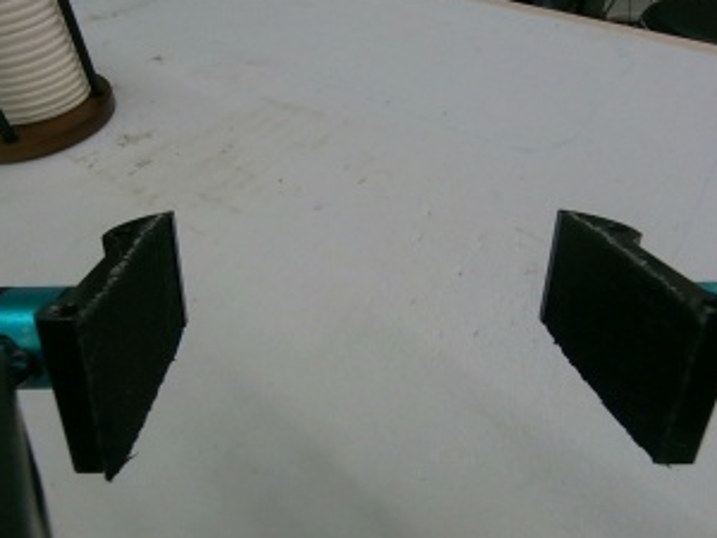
Which is farther from the spot the photo was taken from, the surface at (354, 20) or the surface at (405, 402)? Format: JSON
Answer:
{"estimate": "surface at (354, 20)"}
Checking: how far is the surface at (118, 247) from the surface at (27, 180) (cm)? Format: JSON
Answer:
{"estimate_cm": 24.6}
I need to know which is nearer the camera, the surface at (158, 113) or the surface at (118, 247). Format: JSON
Answer:
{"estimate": "surface at (118, 247)"}
